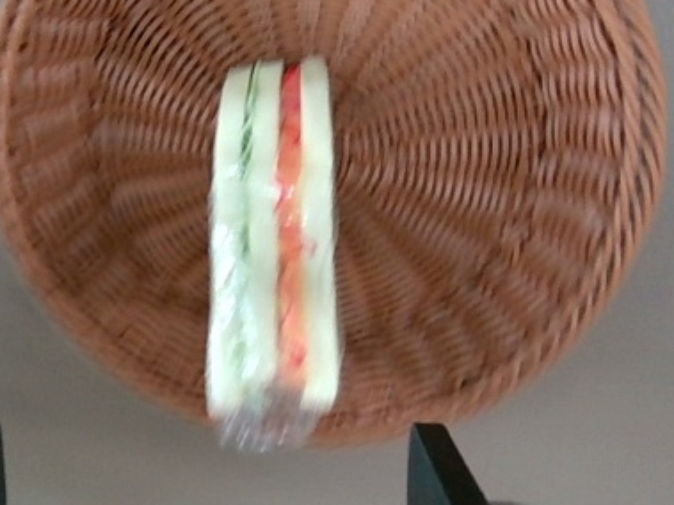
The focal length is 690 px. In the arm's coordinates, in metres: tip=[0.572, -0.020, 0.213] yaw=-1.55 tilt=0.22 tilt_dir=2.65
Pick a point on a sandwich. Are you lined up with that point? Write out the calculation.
Sandwich: at (271, 253)
Spot straight below the gripper: (261, 242)
Gap right in the image ≈ 0.004 m
Gap up in the image ≈ -0.004 m
Image right, in the arm's axes = (cos(yaw), sin(yaw)) = (cos(-1.55), sin(-1.55)) = (0.021, -1.000)
Image up, in the arm's axes = (-sin(yaw), cos(yaw)) = (1.000, 0.021)
Move = gap right × image right + gap up × image up = 0.004 × (0.021, -1.000) + (-0.004) × (1.000, 0.021) = (-0.004, -0.004) m
Goal = tip + move = (0.572, -0.020) + (-0.004, -0.004) = (0.568, -0.024) m
Length of the move = √((-0.004)² + (-0.004)²) = 0.006 m
Lined up (within 0.02 m)? 0.006 < 0.02, so yes
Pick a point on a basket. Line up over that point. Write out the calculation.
Basket: at (489, 96)
Spot straight below the gripper: (261, 242)
Gap right in the image ≈ 0.099 m
Gap up in the image ≈ 0.043 m
Image right, in the arm's axes = (cos(yaw), sin(yaw)) = (cos(-1.55), sin(-1.55)) = (0.021, -1.000)
Image up, in the arm's axes = (-sin(yaw), cos(yaw)) = (1.000, 0.021)
Move = gap right × image right + gap up × image up = 0.099 × (0.021, -1.000) + 0.043 × (1.000, 0.021) = (0.045, -0.098) m
Goal = tip + move = (0.572, -0.020) + (0.045, -0.098) = (0.617, -0.118) m
Length of the move = √(0.045² + (-0.098)²) = 0.108 m
Lined up before moving (within 0.02 m)? 0.108 ≥ 0.02, so no
